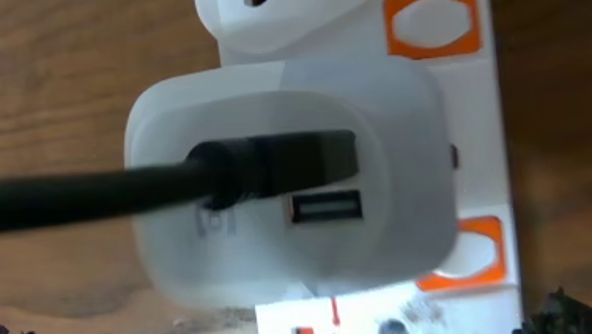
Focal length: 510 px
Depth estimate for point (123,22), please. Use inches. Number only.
6.7
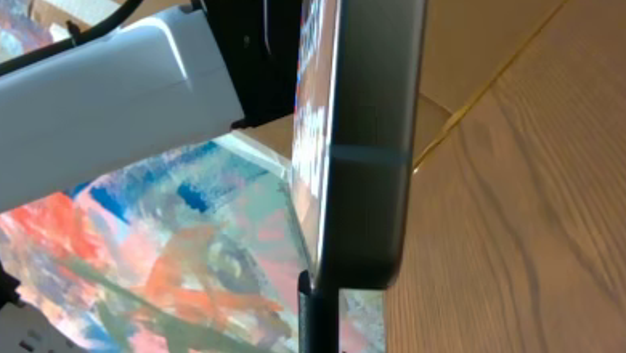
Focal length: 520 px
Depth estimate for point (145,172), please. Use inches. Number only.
34.0
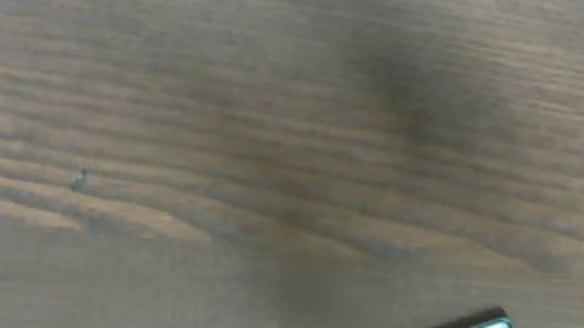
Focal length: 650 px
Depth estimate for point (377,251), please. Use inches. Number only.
12.7
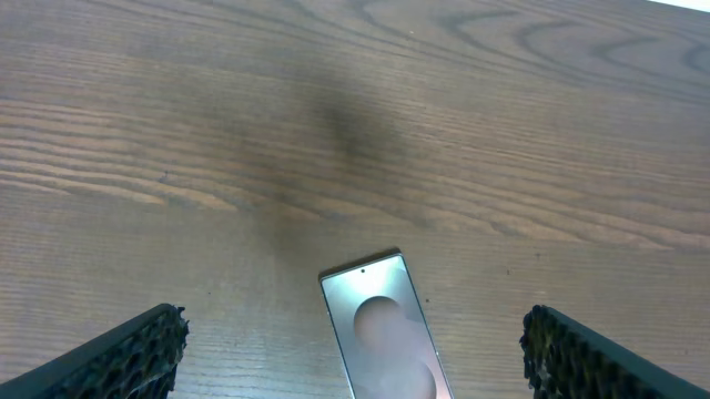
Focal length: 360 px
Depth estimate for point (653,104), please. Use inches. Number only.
17.2
